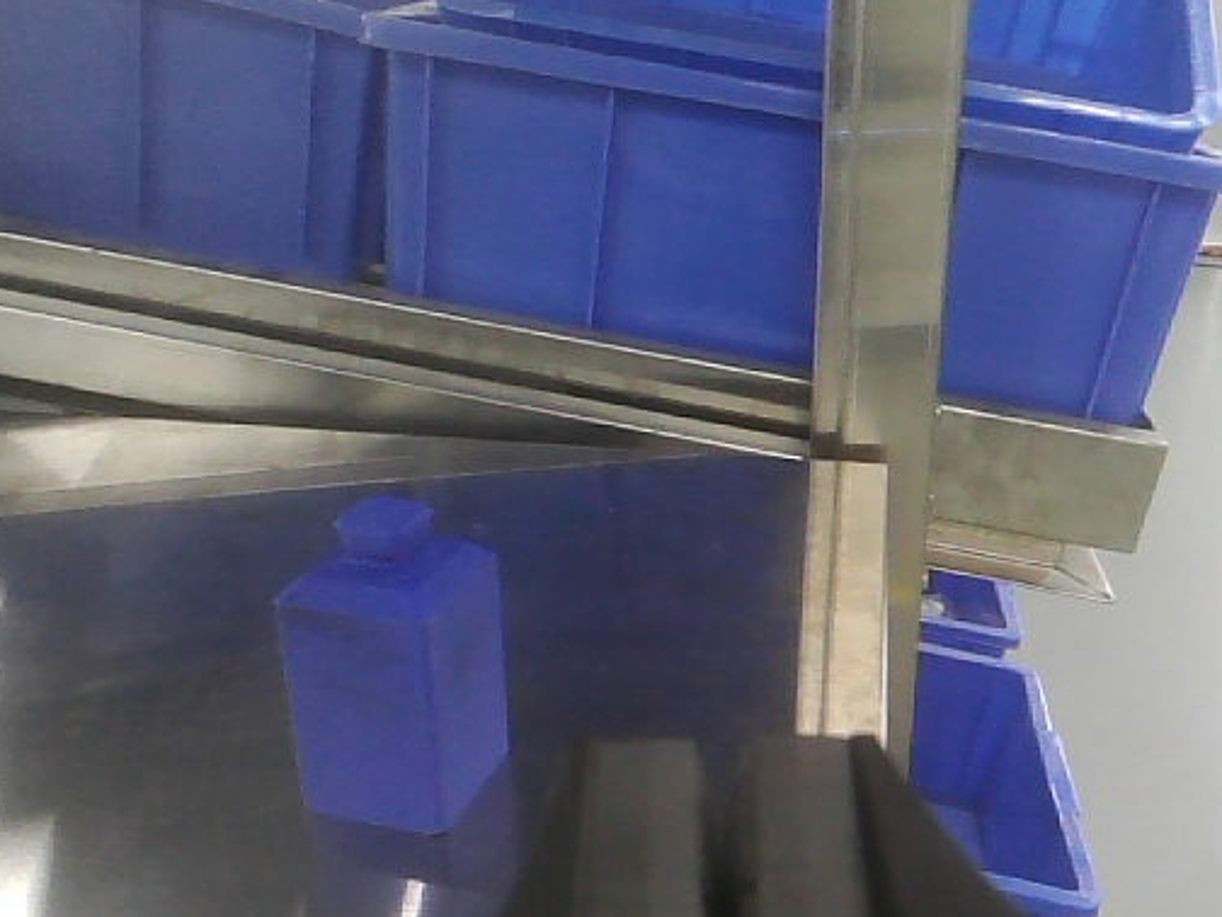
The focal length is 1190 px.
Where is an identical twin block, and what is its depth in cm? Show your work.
Position in the image: (391, 682)
Endpoints: (383, 497), (402, 834)
Apparent size = sqrt((402 - 383)**2 + (834 - 497)**2) = 338 px
Real size ~ 9.5 cm
Depth = focal length * real size / apparent size = 1190 * 9.5 / 338 = 33.4 cm
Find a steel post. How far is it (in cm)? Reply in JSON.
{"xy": [871, 316], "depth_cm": 58.9}
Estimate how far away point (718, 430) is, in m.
0.645
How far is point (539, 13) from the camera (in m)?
0.631
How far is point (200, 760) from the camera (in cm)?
36.3
